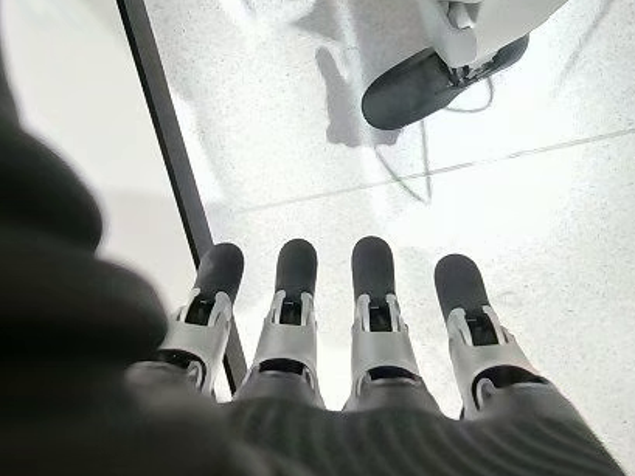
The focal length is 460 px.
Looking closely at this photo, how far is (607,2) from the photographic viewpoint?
50.4 cm

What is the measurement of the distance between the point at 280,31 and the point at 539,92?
30.1cm

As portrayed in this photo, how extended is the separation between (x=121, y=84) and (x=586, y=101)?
1.640 ft

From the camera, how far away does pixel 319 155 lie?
22.71 inches

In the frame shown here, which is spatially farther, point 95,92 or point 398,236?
point 398,236

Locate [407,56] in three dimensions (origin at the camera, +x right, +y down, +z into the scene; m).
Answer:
(0.102, -0.207, 0.548)

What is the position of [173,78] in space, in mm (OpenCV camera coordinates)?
(-182, -200, 585)

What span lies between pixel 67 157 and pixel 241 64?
0.823 feet

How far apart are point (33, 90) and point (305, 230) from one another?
327 millimetres

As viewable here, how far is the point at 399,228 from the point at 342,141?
129mm

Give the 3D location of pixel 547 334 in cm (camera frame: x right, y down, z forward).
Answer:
(28.7, 12.1, 58.9)

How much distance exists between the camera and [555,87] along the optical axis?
532 millimetres

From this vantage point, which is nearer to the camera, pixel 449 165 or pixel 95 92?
pixel 95 92

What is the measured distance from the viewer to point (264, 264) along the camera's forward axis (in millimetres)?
606

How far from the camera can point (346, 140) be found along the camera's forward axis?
56.9 centimetres

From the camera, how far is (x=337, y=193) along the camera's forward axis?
0.582 metres

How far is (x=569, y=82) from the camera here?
1.735 feet

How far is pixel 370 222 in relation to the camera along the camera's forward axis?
0.585 m

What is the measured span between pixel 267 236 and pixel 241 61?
0.216m

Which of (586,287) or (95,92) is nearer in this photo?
(95,92)

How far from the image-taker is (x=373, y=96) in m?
0.543
